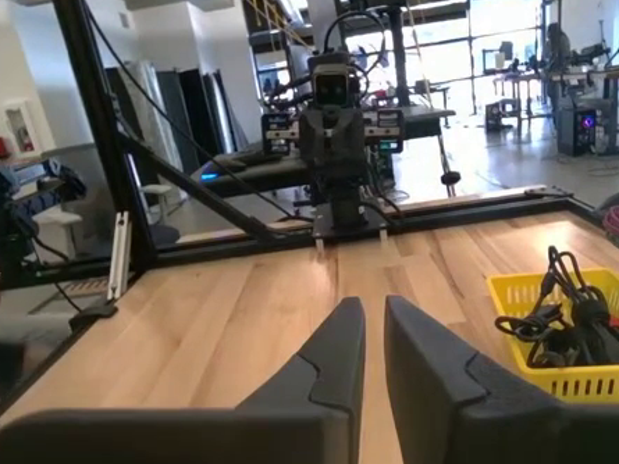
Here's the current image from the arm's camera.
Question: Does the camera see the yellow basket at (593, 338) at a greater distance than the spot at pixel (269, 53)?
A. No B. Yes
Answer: A

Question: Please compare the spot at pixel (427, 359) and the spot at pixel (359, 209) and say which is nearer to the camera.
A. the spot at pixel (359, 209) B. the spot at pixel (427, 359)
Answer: B

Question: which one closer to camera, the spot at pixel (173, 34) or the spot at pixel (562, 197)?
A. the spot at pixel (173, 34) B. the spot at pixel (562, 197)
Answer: B

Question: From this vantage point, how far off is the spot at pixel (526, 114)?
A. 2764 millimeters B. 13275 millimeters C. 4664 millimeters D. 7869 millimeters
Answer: C

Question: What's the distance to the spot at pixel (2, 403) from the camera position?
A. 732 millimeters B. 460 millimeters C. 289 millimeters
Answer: B

